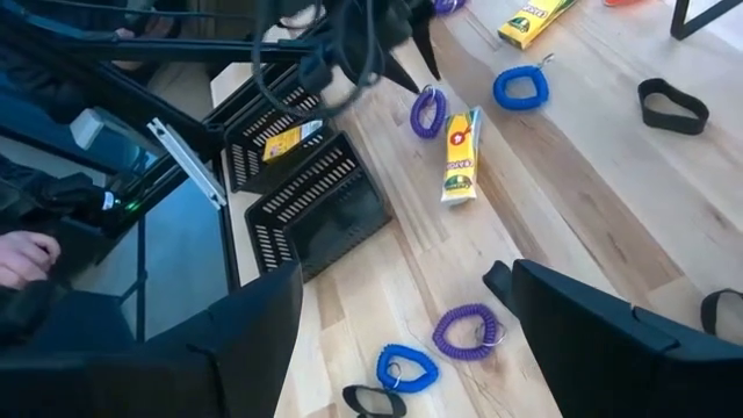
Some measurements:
Would the gripper still be short of the yellow packet located at column 462, row 123 after advancing 70 centimeters in the direction it points? no
Fingertips to the purple coil located at column 468, row 354, what's the distance? approximately 23.1 centimeters
sideways and vertical correction to aim the gripper at the yellow packet located at column 462, row 123? right 7.1 centimeters, up 0.5 centimeters
